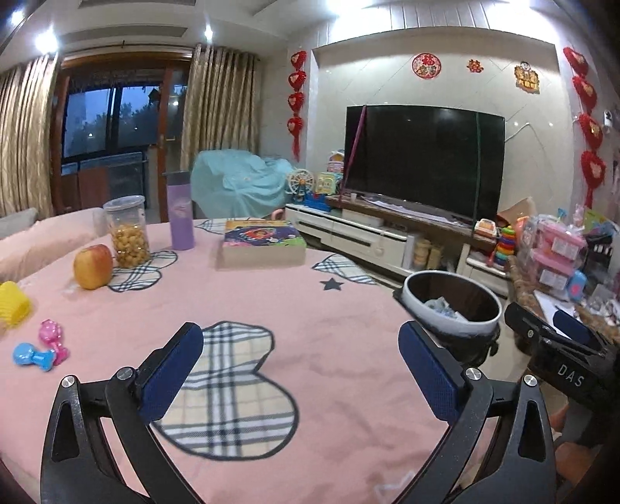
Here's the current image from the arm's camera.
What's the distance to the spot at (500, 285) from the camera position? Round it.
Depth: 92 cm.
distance from camera to the spot at (183, 99)? Round it.
Roughly 205 cm from the viewpoint.
Give me the difference in range between the spot at (426, 231) and the spot at (285, 299), the first being farther. Round it.
The gap is 89 cm.
Which is at a greater distance from the camera, the spot at (466, 417) or the spot at (477, 170)?
The spot at (477, 170), by depth.
dist the spot at (183, 99) to the spot at (426, 231)? Round it.
About 273 cm.
